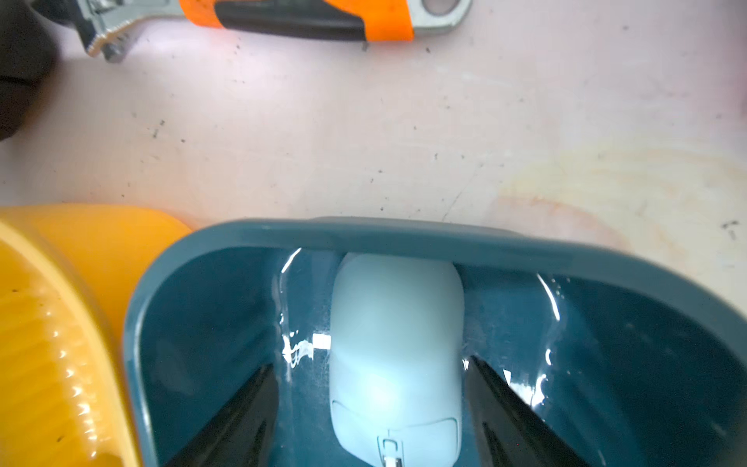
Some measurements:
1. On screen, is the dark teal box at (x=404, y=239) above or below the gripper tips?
above
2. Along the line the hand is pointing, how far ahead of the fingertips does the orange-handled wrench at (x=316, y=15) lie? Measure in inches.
2.2 inches
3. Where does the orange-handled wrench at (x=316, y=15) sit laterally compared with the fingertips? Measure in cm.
2.0 centimetres left
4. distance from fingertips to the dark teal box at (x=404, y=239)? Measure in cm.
6.4 centimetres
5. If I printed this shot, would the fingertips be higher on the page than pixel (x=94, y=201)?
no
